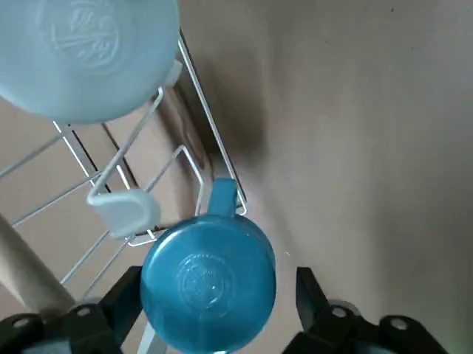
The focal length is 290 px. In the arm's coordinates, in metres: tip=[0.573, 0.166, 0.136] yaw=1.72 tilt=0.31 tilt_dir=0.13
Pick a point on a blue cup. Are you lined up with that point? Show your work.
Blue cup: at (208, 287)
Where the gripper would land: (222, 273)
Gap right in the picture: about -0.003 m
Gap up in the picture: about 0.019 m (as if seen from straight overhead; perspective puts the point's pixel below the landing spot)
Picture right, in the arm's axes = (cos(yaw), sin(yaw)) = (cos(1.72), sin(1.72)) = (-0.149, 0.989)
Picture up, in the arm's axes = (-sin(yaw), cos(yaw)) = (-0.989, -0.149)
Move = gap right * picture right + gap up * picture up = -0.003 * (-0.149, 0.989) + 0.019 * (-0.989, -0.149) = (-0.018, -0.006) m
Goal = tip + move = (0.573, 0.166) + (-0.018, -0.006) = (0.555, 0.160) m
Distance to move = sqrt((-0.018)^2 + (-0.006)^2) = 0.019 m
Lined up (within 0.02 m)? 0.019 < 0.02, so yes
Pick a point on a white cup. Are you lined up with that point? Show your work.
White cup: at (88, 54)
Where the gripper would land: (222, 273)
Gap right in the picture: about -0.036 m
Gap up in the picture: about 0.112 m
Picture right, in the arm's axes = (cos(yaw), sin(yaw)) = (cos(1.72), sin(1.72)) = (-0.149, 0.989)
Picture up, in the arm's axes = (-sin(yaw), cos(yaw)) = (-0.989, -0.149)
Move = gap right * picture right + gap up * picture up = -0.036 * (-0.149, 0.989) + 0.112 * (-0.989, -0.149) = (-0.105, -0.052) m
Goal = tip + move = (0.573, 0.166) + (-0.105, -0.052) = (0.468, 0.114) m
Distance to move = sqrt((-0.105)^2 + (-0.052)^2) = 0.117 m
Lined up (within 0.02 m)? 0.117 >= 0.02, so no
